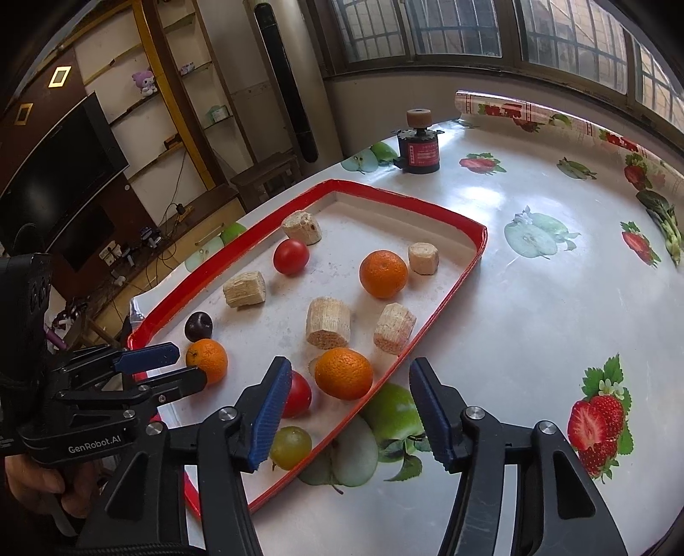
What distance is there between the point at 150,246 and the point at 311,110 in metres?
1.454

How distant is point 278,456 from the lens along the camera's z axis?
0.126 m

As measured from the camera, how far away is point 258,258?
0.905 feet

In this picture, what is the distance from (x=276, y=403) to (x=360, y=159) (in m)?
0.369

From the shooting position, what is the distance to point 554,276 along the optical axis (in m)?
0.184

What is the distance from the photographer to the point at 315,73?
1.355m

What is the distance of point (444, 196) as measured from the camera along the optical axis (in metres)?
0.291

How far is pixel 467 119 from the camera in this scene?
44.8cm

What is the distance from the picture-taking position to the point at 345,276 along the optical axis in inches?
9.06

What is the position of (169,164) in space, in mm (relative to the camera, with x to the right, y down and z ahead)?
(-1324, -961, 1423)

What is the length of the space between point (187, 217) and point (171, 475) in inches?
77.30

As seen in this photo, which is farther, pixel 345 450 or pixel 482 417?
pixel 345 450

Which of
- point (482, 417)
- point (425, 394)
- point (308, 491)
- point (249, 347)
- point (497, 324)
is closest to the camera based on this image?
point (482, 417)

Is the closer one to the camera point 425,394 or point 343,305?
point 425,394

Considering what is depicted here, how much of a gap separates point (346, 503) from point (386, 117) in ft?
6.308

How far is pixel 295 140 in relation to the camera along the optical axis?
1704mm

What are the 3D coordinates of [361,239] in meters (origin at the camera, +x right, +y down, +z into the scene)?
(0.012, -0.055, 0.260)

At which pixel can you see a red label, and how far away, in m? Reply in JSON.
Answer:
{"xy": [419, 150], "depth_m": 0.310}

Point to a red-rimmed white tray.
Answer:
[453, 295]
